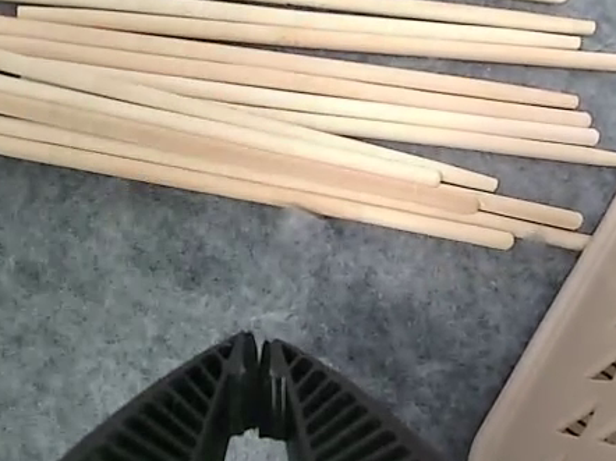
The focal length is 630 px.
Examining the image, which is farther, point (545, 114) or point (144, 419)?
point (545, 114)

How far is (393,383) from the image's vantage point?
184mm

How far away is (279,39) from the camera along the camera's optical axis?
7.78 inches

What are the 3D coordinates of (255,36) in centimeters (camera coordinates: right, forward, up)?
(-1.6, 19.7, 6.0)

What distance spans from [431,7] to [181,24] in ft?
0.264

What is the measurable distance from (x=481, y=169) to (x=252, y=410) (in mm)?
116

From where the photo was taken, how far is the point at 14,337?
0.171 m

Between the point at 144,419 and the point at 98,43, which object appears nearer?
the point at 144,419

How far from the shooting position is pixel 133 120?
184mm

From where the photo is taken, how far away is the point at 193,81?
190 mm

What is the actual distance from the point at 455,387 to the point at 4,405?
0.126 meters

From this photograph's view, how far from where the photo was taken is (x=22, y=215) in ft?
0.582

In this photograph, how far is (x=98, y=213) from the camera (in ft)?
0.593

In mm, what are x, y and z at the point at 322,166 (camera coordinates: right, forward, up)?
(4, 190, 19)

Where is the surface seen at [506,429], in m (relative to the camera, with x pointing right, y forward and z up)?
(0.057, 0.183, -0.057)

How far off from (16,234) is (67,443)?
6.0cm

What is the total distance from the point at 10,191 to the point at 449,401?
14.0 cm

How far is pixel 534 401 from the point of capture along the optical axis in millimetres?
179

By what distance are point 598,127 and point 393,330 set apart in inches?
3.80

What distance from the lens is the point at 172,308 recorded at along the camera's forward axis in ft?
0.585
